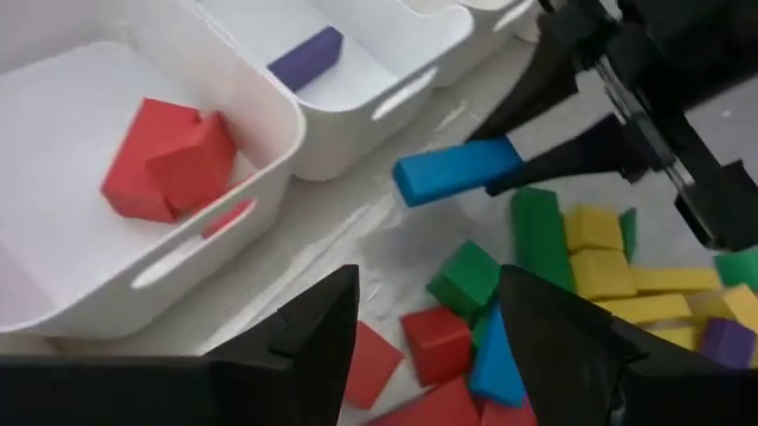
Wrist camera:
The true width of the blue block @ x=438, y=173 is 26 millimetres.
Comparing the purple block @ x=312, y=58 and the blue block @ x=438, y=173, the smaller distance from the camera belongs to the blue block.
